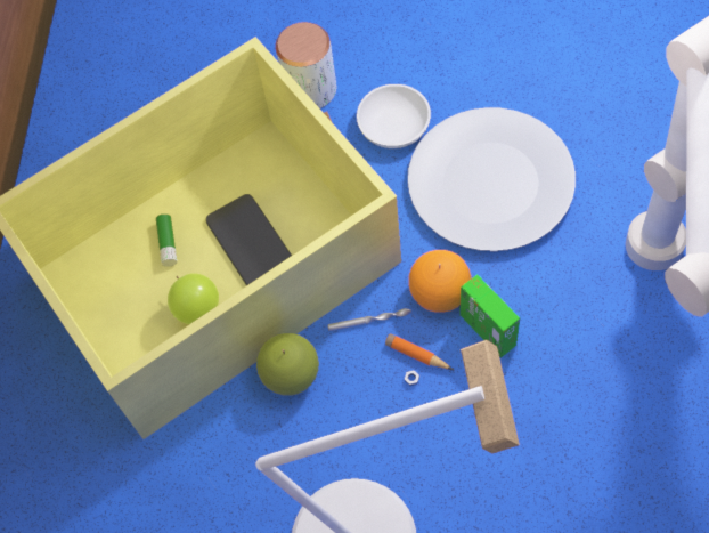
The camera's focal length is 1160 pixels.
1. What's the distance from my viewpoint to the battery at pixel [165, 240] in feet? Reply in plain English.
About 5.0 ft from the camera.
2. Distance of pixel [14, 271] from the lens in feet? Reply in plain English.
Close to 5.1 ft.
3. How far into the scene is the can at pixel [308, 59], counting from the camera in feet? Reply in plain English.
Roughly 5.0 ft from the viewpoint.
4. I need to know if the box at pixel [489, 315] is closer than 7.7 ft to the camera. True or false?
True
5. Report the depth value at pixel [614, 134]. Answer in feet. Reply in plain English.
Close to 5.2 ft.
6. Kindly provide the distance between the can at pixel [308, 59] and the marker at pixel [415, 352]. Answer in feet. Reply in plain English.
I'd say 1.4 ft.
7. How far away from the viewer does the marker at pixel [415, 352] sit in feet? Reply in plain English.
It's about 4.7 ft away.
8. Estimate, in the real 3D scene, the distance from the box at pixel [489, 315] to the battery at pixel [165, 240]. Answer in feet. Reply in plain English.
~1.5 ft
